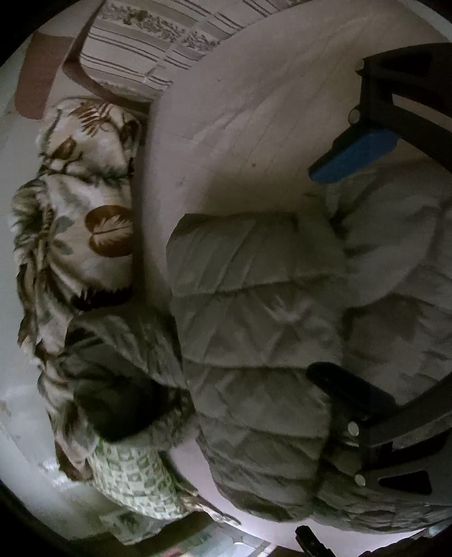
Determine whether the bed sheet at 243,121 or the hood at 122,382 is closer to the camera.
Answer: The bed sheet
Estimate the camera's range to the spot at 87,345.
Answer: 26.6cm
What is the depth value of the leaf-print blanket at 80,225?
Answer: 34.2cm
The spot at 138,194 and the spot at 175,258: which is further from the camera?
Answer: The spot at 138,194
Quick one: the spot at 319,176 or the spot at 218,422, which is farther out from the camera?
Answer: The spot at 218,422
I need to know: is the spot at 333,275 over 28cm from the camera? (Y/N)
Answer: N
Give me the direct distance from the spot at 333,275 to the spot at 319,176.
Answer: 7.6cm
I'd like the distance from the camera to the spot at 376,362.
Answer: 13.6cm
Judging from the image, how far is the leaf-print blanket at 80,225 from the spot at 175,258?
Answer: 30.9cm
